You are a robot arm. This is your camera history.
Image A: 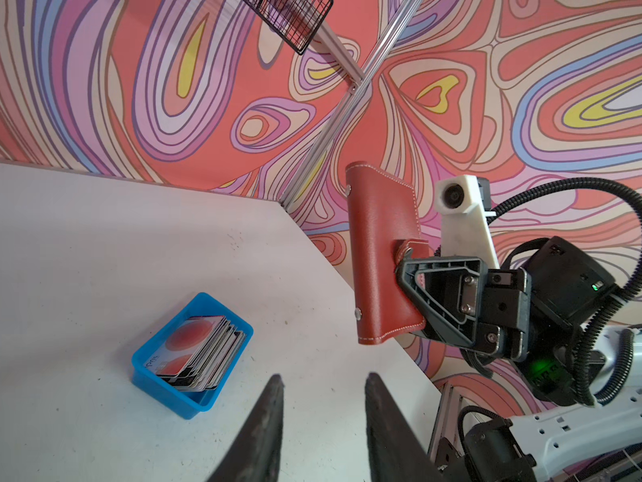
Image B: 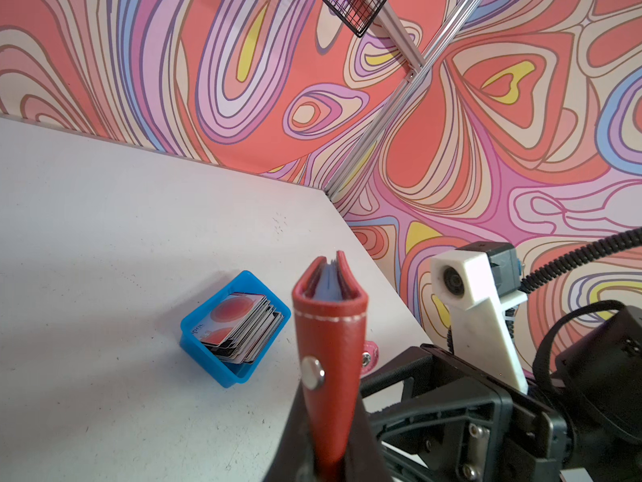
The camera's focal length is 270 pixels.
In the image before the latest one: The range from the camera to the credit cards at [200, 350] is thirty-three centimetres.
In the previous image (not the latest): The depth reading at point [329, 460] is thirty-seven centimetres.
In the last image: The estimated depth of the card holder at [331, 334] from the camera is six centimetres.
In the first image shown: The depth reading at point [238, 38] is fifty-five centimetres.
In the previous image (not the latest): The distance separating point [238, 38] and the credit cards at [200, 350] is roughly fifty-five centimetres.
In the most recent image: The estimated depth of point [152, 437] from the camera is twenty-six centimetres.
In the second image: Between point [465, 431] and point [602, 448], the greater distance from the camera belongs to point [602, 448].
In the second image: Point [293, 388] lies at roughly thirty-seven centimetres from the camera.
